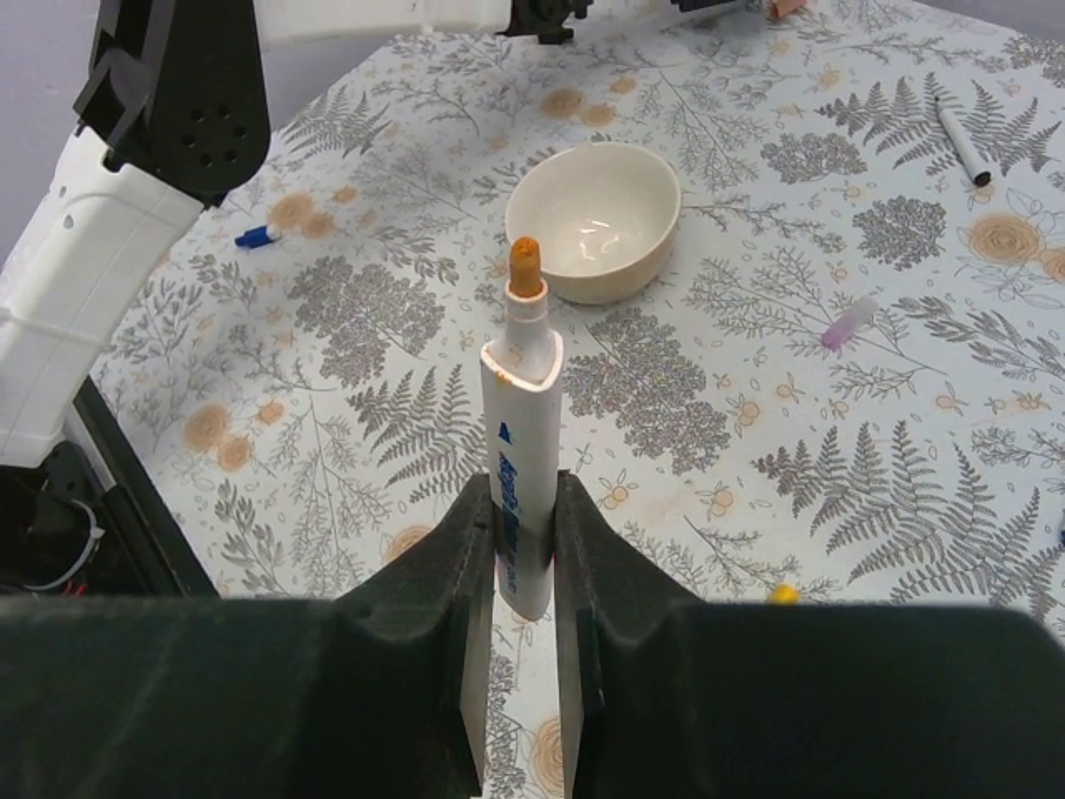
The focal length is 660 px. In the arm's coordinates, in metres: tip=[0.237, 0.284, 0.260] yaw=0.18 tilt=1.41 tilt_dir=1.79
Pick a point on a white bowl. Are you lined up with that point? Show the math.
White bowl: at (601, 203)
Going straight down, the gripper lands at: (642, 663)
Error right in the image ≈ 0.000 m
Error up in the image ≈ 0.307 m
Image right, in the arm's axes = (cos(yaw), sin(yaw)) = (cos(0.18), sin(0.18)) = (0.984, 0.179)
Image up, in the arm's axes = (-sin(yaw), cos(yaw)) = (-0.179, 0.984)
Move = error right × image right + error up × image up = 0.000 × (0.984, 0.179) + 0.307 × (-0.179, 0.984) = (-0.055, 0.302) m
New position = tip + move = (0.237, 0.284) + (-0.055, 0.302) = (0.182, 0.586) m
Length of the move = √((-0.055)² + 0.302²) = 0.307 m
Lined up (within 0.02 m)? 0.307 ≥ 0.02, so no
